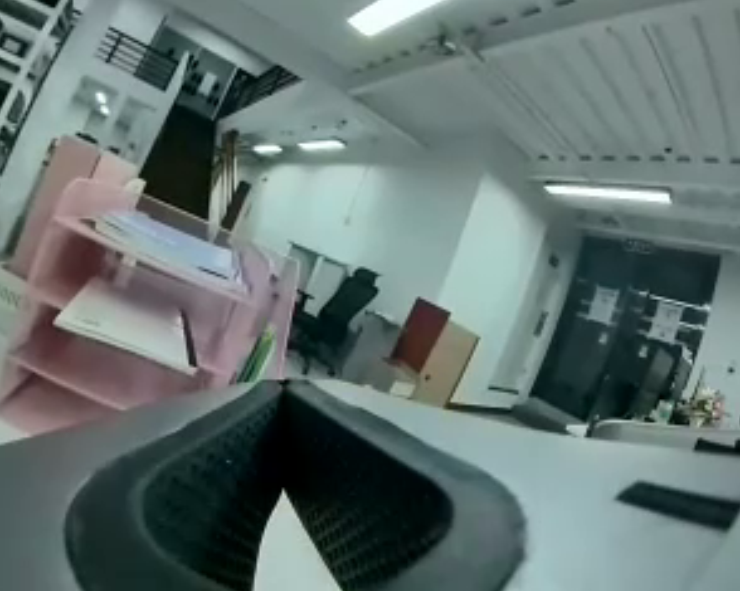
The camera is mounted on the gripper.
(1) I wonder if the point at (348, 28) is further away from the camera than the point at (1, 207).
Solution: Yes.
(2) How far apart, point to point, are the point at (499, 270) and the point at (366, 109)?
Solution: 2.20 m.
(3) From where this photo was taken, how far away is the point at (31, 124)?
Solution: 1.90 m.
